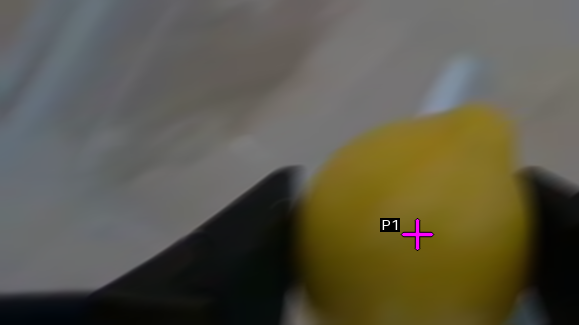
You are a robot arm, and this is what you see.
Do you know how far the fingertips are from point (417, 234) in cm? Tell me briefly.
About 2.6 cm.
